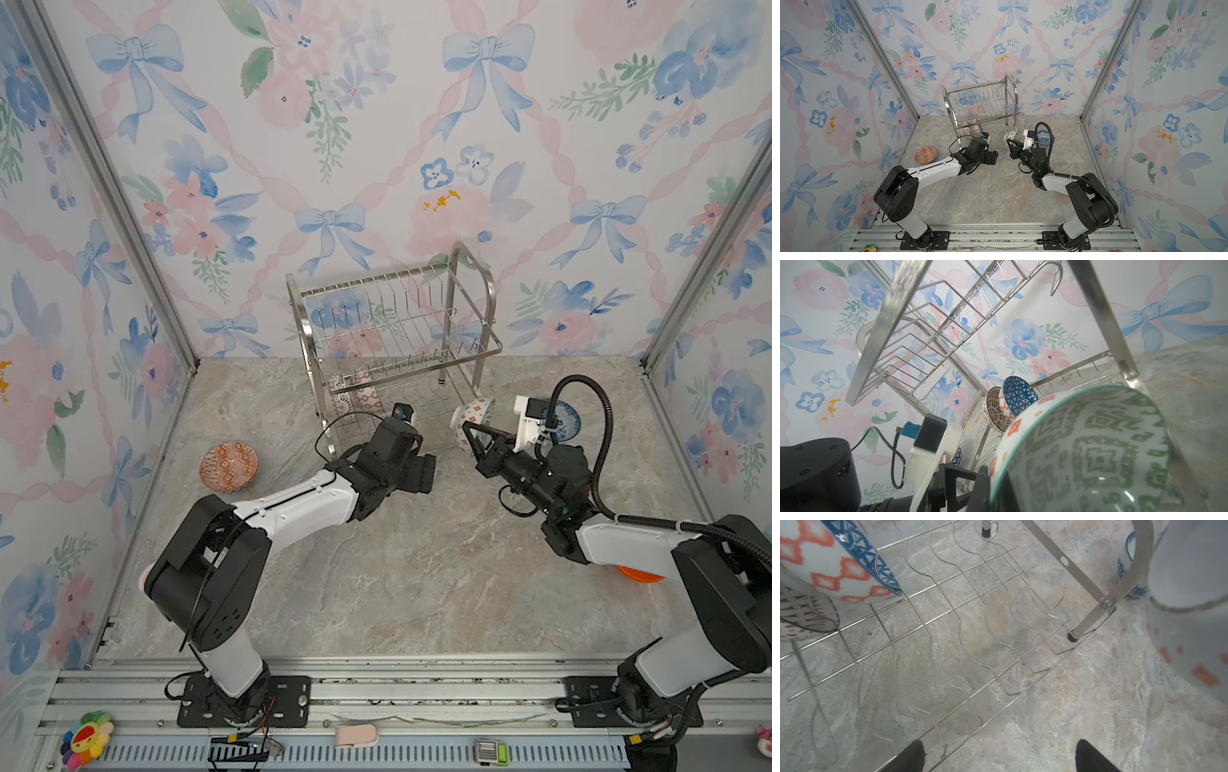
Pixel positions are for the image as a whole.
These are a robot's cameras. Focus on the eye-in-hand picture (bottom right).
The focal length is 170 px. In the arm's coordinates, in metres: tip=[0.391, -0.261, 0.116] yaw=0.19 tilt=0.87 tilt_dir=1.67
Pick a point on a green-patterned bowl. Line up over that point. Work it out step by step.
Green-patterned bowl: at (1196, 579)
Going straight down, the gripper lands at: (988, 739)
Gap right in the picture ≈ 0.062 m
Gap up in the picture ≈ 0.054 m
Picture right, in the arm's axes = (cos(yaw), sin(yaw)) = (cos(0.19), sin(0.19)) = (0.982, 0.189)
Picture up, in the arm's axes = (-sin(yaw), cos(yaw)) = (-0.189, 0.982)
Move = gap right × picture right + gap up × picture up = 0.062 × (0.982, 0.189) + 0.054 × (-0.189, 0.982) = (0.051, 0.065) m
Goal = tip + move = (0.391, -0.261) + (0.051, 0.065) = (0.442, -0.196) m
Length of the move = √(0.051² + 0.065²) = 0.083 m
Lined up before the move (within 0.02 m)? 0.083 ≥ 0.02, so no
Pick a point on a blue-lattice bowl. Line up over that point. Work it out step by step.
Blue-lattice bowl: at (818, 558)
Going straight down, the gripper lands at: (988, 739)
Gap right in the picture ≈ -0.114 m
Gap up in the picture ≈ 0.101 m
Picture right, in the arm's axes = (cos(yaw), sin(yaw)) = (cos(0.19), sin(0.19)) = (0.982, 0.189)
Picture up, in the arm's axes = (-sin(yaw), cos(yaw)) = (-0.189, 0.982)
Move = gap right × picture right + gap up × picture up = -0.114 × (0.982, 0.189) + 0.101 × (-0.189, 0.982) = (-0.131, 0.078) m
Goal = tip + move = (0.391, -0.261) + (-0.131, 0.078) = (0.260, -0.183) m
Length of the move = √((-0.131)² + 0.078²) = 0.152 m
Lined up before the move (within 0.02 m)? 0.152 ≥ 0.02, so no
